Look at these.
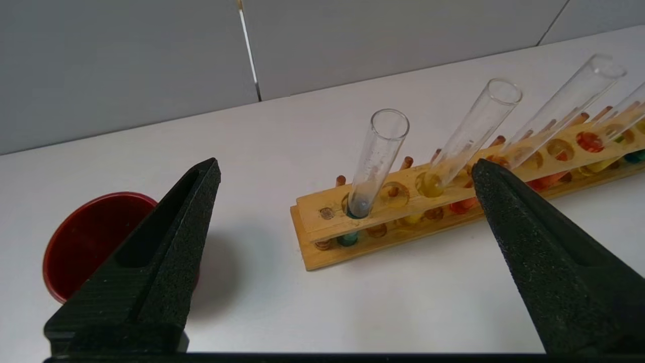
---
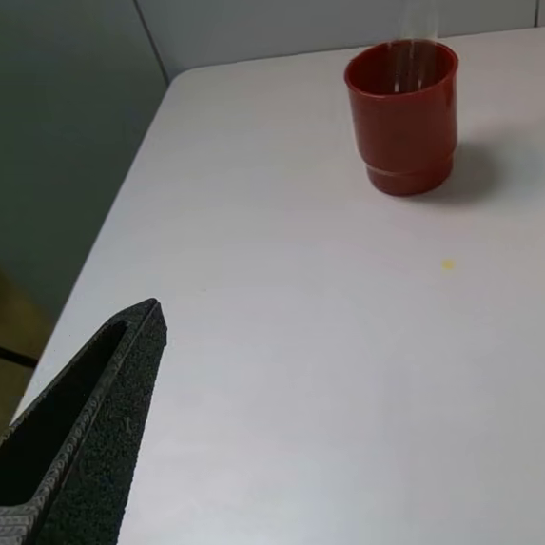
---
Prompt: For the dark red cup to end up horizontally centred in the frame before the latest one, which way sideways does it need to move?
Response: right

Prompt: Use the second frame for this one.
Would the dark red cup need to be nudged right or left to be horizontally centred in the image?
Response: left

